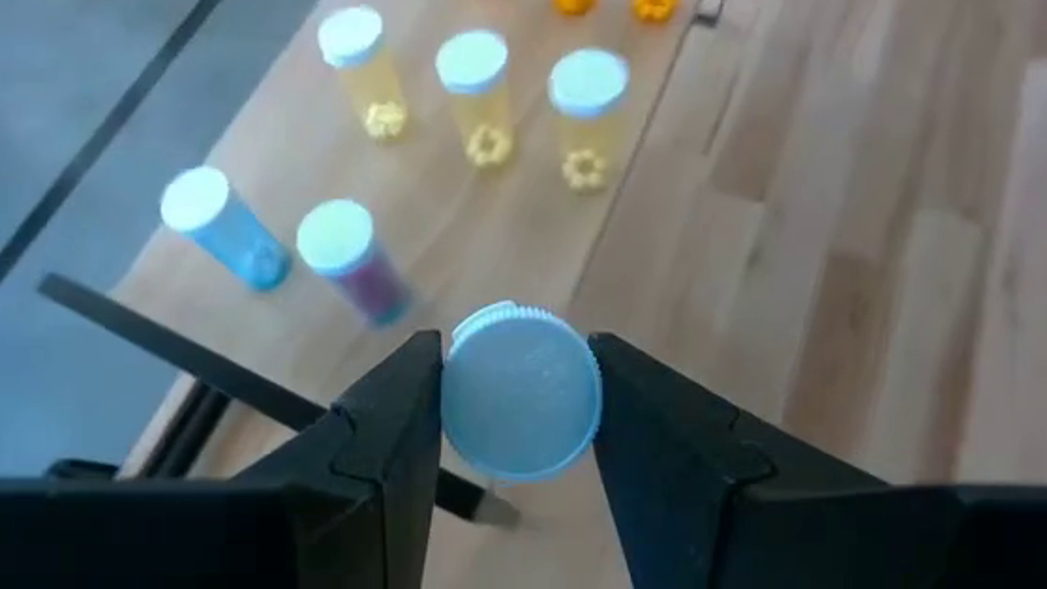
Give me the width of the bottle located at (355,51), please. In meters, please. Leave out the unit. 0.022
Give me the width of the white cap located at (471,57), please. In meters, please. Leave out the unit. 0.026
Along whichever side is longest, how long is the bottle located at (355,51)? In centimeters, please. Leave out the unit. 6.2
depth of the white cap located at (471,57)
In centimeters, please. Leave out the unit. 22.6
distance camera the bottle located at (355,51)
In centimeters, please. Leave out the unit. 23.7
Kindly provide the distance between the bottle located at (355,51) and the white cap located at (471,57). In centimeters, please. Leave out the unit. 4.7
